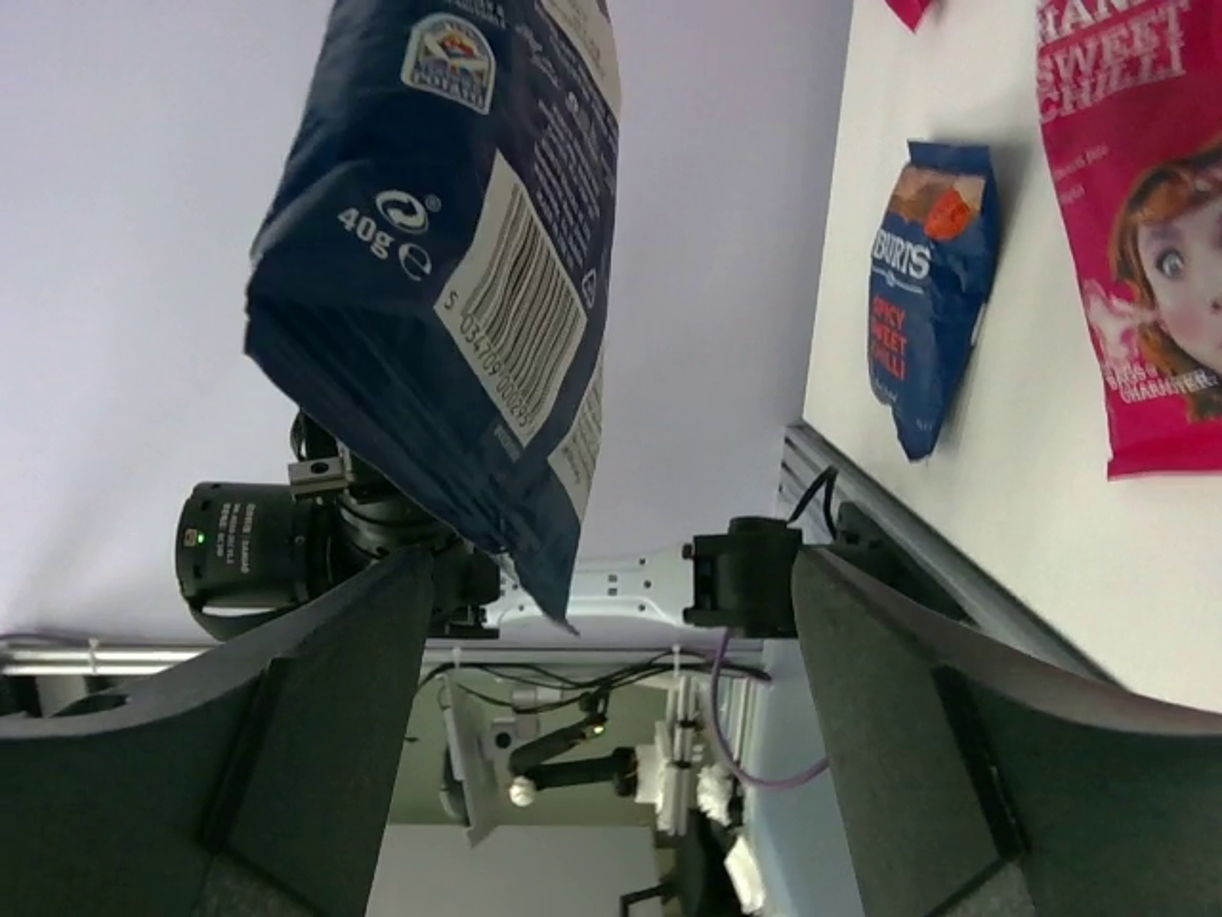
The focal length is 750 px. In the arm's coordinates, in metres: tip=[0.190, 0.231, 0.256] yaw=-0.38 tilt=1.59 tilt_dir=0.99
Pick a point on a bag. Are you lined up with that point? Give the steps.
Bag: at (493, 386)
Spot straight below the gripper: right of the image
Error right in the image ≈ 0.022 m, after correcting for the viewing angle (in raw pixels, the point is left of the landing spot)
Error up in the image ≈ 0.027 m
Image right, in the arm's axes = (cos(yaw), sin(yaw)) = (cos(-0.38), sin(-0.38)) = (0.929, -0.371)
Image up, in the arm's axes = (-sin(yaw), cos(yaw)) = (0.371, 0.929)
Move = error right × image right + error up × image up = 0.022 × (0.929, -0.371) + 0.027 × (0.371, 0.929) = (0.030, 0.017) m
Goal = tip + move = (0.190, 0.231) + (0.030, 0.017) = (0.220, 0.248) m
Length of the move = √(0.030² + 0.017²) = 0.034 m
Lined up (within 0.02 m)? 0.034 ≥ 0.02, so no
